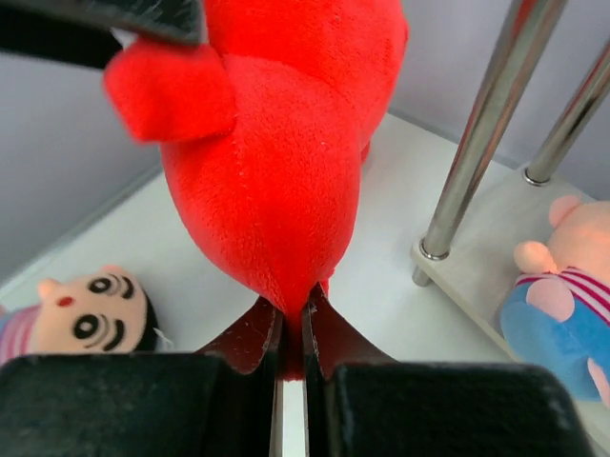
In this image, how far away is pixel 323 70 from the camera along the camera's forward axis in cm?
11.5

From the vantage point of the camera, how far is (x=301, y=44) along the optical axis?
111 mm

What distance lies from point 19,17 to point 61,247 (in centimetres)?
44.2

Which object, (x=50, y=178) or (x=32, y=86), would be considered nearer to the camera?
(x=32, y=86)

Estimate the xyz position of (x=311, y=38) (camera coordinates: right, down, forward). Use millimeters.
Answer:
(2, -58, 112)

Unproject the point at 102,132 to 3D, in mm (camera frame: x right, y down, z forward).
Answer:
(-289, -141, 528)

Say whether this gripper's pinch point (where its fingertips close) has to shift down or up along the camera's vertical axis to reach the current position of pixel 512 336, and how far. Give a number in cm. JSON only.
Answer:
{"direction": "down", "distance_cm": 6.2}

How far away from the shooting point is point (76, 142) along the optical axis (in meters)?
0.506

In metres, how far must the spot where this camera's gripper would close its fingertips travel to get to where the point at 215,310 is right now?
0.299

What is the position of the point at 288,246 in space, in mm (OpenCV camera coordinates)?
(-5, 4, 105)

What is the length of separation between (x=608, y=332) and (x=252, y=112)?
27.7 centimetres

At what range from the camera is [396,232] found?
0.466 metres

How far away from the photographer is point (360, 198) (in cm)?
50.1

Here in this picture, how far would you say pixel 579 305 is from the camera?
9.98 inches

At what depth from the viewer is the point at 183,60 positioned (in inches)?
3.70

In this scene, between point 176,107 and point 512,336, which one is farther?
point 512,336

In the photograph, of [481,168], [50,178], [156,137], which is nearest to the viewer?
[156,137]

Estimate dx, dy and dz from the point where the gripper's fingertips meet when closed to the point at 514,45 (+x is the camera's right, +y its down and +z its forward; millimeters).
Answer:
(115, -119, 46)

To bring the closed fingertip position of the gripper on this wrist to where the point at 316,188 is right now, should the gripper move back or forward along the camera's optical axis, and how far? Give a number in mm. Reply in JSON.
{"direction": "back", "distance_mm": 44}

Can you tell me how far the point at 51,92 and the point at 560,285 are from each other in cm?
56.5

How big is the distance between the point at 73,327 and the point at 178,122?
306 mm

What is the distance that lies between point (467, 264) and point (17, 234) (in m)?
0.570

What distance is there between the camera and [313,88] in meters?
0.112

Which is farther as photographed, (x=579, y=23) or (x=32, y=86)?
(x=32, y=86)

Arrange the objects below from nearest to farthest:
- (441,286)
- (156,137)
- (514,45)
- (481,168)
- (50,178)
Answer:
(156,137) < (514,45) < (481,168) < (441,286) < (50,178)

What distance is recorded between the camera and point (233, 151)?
0.327 ft

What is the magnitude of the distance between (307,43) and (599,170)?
50.5 centimetres
